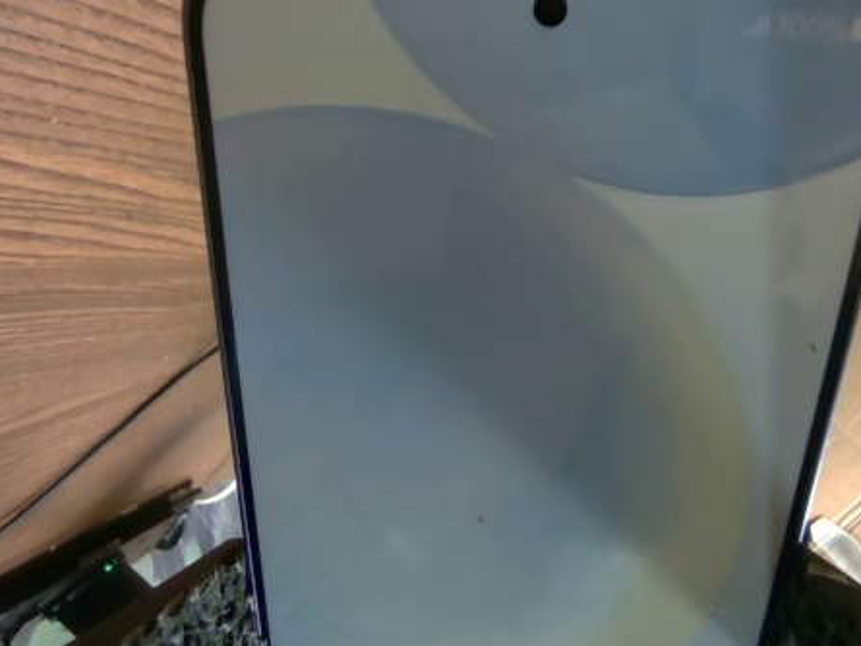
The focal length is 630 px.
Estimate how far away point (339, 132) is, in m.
0.067
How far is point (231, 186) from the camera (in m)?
0.070
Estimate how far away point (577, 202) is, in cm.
6.9
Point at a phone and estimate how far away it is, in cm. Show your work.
Pixel: (525, 389)
Endpoints: (223, 348), (848, 348)
Span in pixels = 848 - 223 = 625 px
Actual span ≈ 7.4 cm
Depth = focal length × actual span / span in pixels = 630 × 7.4 / 625 = 7.5 cm
